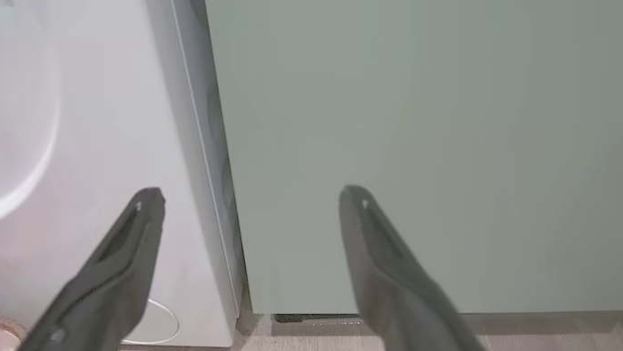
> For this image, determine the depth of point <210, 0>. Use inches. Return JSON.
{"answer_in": 11.2}
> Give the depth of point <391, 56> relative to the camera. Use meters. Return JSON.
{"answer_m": 0.321}
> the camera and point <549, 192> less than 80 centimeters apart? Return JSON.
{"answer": true}
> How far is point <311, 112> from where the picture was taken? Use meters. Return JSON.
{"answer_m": 0.346}
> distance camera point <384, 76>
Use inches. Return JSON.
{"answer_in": 13.0}
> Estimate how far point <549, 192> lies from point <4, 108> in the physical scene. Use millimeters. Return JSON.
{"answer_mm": 473}
